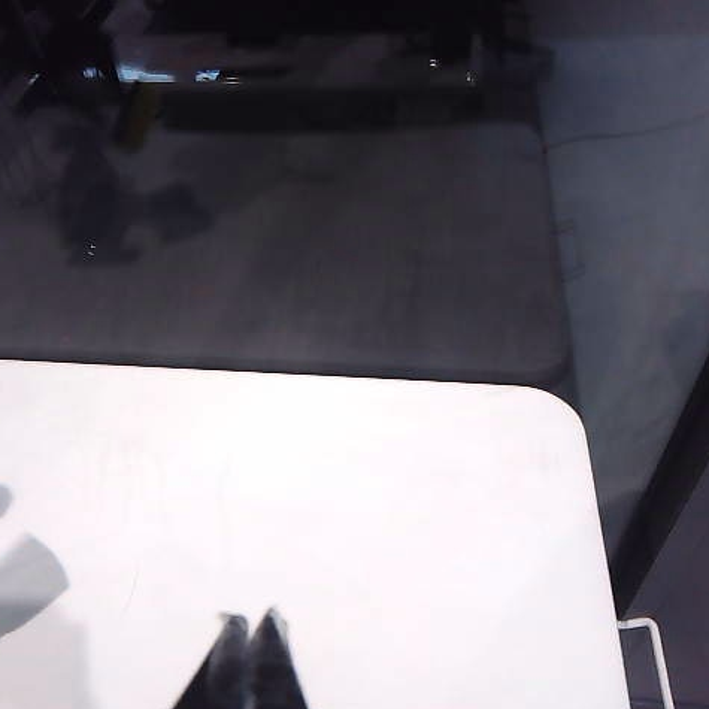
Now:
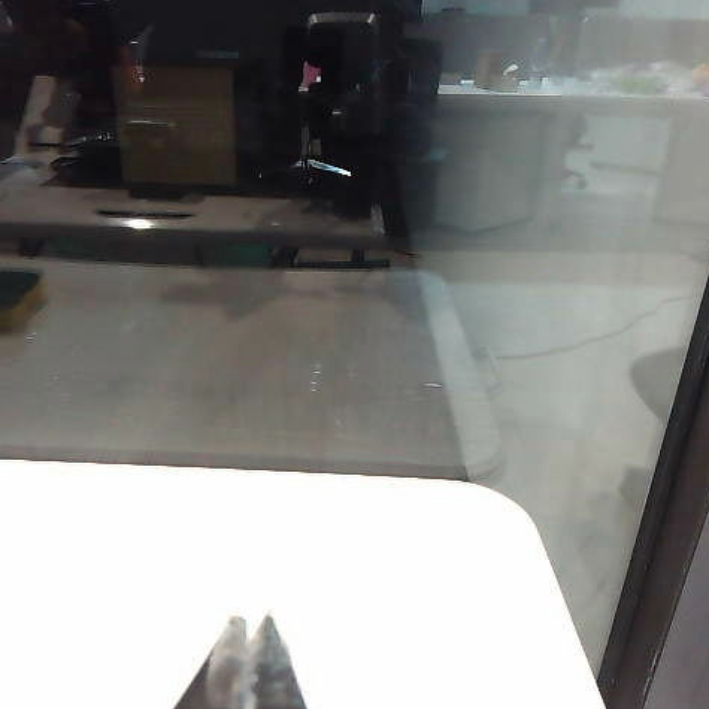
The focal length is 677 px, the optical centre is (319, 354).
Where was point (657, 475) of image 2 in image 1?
[698, 382]
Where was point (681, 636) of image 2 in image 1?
[701, 497]
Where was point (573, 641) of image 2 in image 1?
[595, 530]
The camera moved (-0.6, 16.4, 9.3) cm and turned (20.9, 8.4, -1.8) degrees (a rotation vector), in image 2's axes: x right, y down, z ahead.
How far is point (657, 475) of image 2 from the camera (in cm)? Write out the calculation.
Same point in image 1: (698, 382)
Lens distortion: small
Without the rotation = (698, 382) rotated by (-20.9, -8.4, 1.8) degrees = (597, 645)
Parallax in y = 645 - 475 = 170 px
Pixels from centre = 645 - 354 = 291 px
Depth = (focal length * move down - pixels from centre * move ahead) / parallax = (677 * 16.4 - 291 * 9.3) / 170 = (11102.8 - 2706.3) / 170 = 8396.5 / 170 = 49.4 cm
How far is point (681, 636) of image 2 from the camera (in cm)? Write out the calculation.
Same point in image 1: (701, 497)
Lens distortion: small
Without the rotation = (701, 497) rotated by (-20.9, -8.4, 1.8) degrees = (618, 780)
Parallax in y = 780 - 636 = 144 px
Pixels from centre = 780 - 354 = 426 px
Depth = (focal length * move down - pixels from centre * move ahead) / parallax = (677 * 16.4 - 426 * 9.3) / 144 = (11102.8 - 3961.8) / 144 = 7141 / 144 = 49.6 cm
